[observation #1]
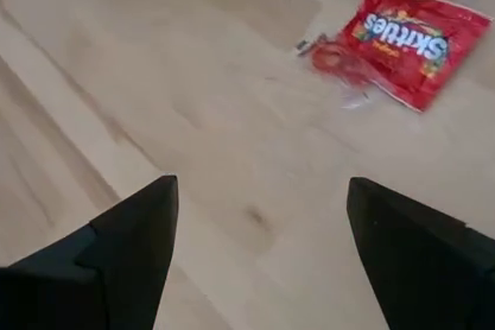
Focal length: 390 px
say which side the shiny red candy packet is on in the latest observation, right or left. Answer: Right.
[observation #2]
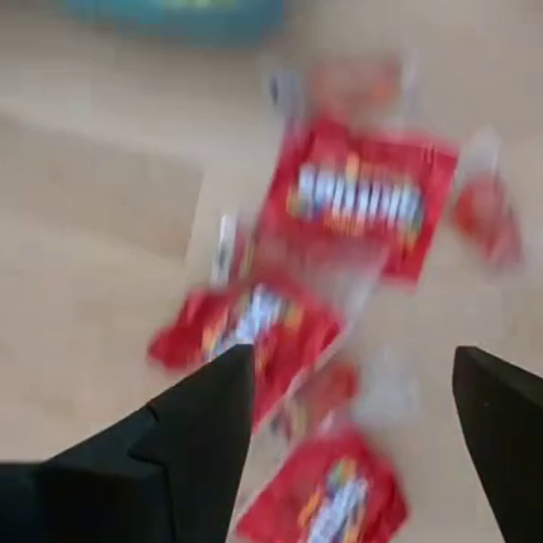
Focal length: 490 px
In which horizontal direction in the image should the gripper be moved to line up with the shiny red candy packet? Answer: Right.
